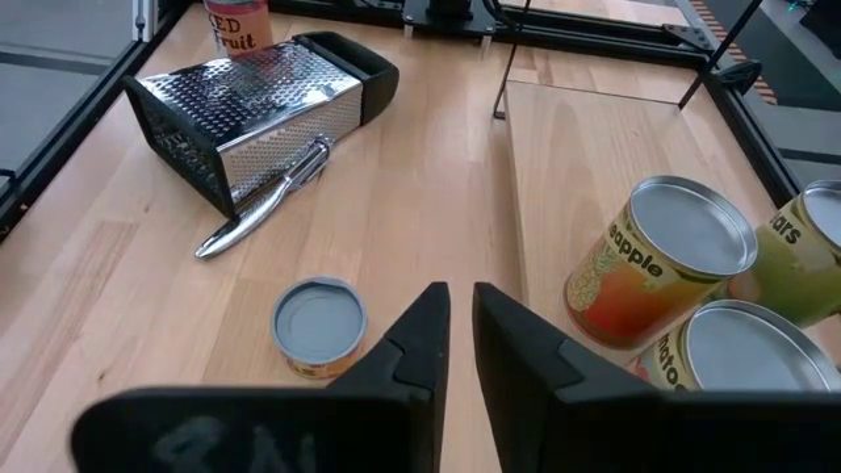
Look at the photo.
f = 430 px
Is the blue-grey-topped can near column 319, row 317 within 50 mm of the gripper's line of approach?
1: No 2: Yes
1
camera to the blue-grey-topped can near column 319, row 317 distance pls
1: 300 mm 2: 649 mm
1
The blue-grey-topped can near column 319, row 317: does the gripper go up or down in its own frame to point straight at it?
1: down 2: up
1
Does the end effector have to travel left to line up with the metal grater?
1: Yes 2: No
1
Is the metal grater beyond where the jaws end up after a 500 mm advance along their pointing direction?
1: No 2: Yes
1
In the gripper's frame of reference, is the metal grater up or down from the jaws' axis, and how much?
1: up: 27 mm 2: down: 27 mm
1
